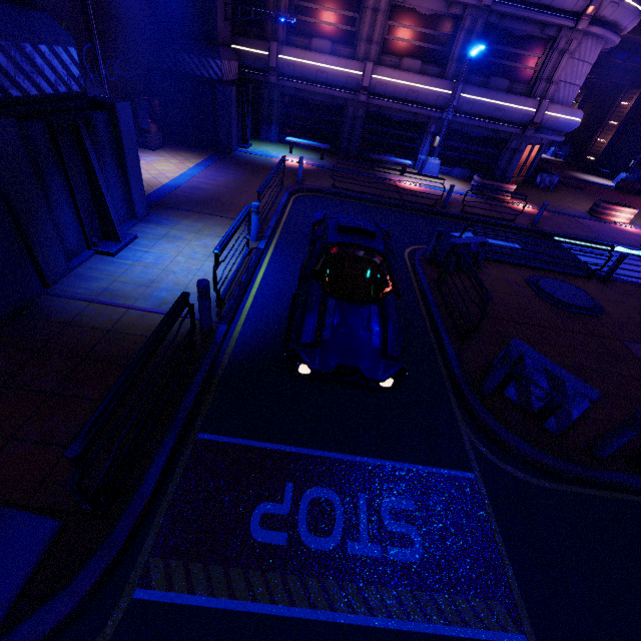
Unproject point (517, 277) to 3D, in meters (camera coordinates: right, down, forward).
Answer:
(6.26, -1.35, 10.20)

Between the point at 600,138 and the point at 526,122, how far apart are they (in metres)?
26.3

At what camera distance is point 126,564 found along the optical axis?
11.1ft

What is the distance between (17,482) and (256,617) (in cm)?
304

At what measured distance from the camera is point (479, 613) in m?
3.54

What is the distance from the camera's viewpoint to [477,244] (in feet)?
31.8

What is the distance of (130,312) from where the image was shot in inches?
238

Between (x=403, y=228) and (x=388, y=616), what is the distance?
38.0 ft

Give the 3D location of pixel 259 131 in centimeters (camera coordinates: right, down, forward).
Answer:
(-374, -1165, 1978)

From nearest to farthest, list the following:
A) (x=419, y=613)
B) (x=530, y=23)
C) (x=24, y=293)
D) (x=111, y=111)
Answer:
1. (x=419, y=613)
2. (x=24, y=293)
3. (x=111, y=111)
4. (x=530, y=23)

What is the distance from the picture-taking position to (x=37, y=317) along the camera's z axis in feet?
18.3

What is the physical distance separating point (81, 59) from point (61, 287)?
981cm

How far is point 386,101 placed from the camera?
18.1 metres

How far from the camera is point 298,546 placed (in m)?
3.75

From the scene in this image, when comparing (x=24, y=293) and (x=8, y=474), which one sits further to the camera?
(x=24, y=293)

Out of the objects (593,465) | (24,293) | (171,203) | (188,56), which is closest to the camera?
(593,465)

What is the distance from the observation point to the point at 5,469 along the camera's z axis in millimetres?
3699

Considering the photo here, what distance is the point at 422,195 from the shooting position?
16000 mm

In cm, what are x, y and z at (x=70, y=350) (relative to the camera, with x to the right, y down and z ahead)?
(-402, 48, 516)

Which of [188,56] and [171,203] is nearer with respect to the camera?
[171,203]

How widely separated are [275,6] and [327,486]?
72.5 ft

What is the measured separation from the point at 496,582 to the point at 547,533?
1.15 meters

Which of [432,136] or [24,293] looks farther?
[432,136]
